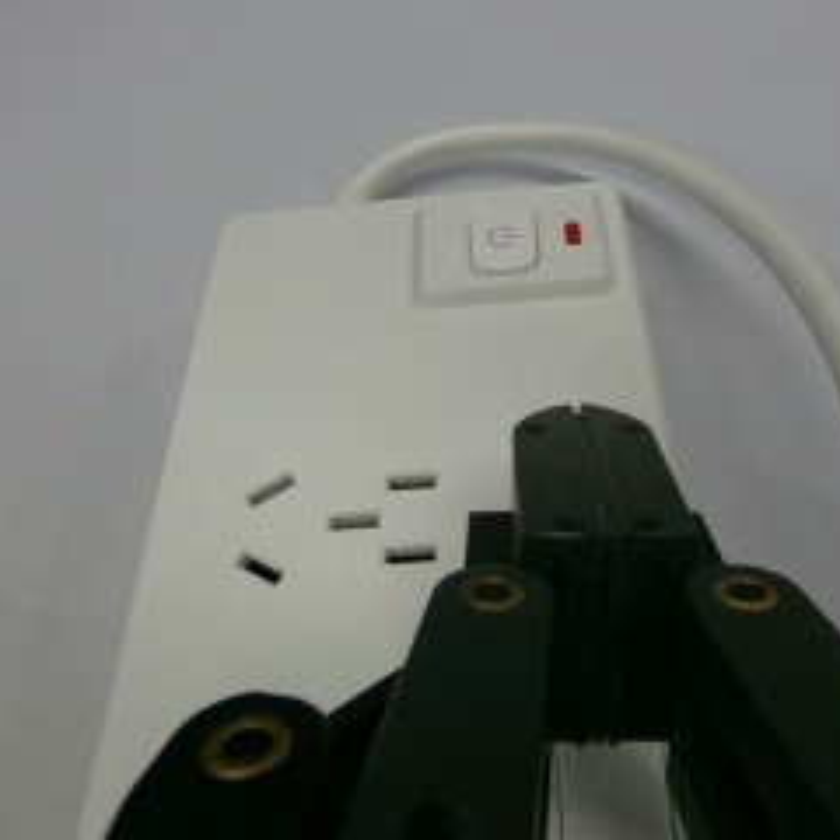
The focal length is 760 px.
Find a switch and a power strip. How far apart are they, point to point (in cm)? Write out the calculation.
Switch: at (502, 225), depth ≈ 15.1 cm
Power strip: at (414, 320), depth ≈ 14.2 cm
Gap across the image ≈ 2.6 cm
Depth gap = 15.1 − 14.2 = 0.9 cm
Distance = √(gap across the image² + depth gap²) = √(2.6² + 0.9²) = 2.8 cm
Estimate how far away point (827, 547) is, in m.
0.14
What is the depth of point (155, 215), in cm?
20.3
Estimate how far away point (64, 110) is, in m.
0.23
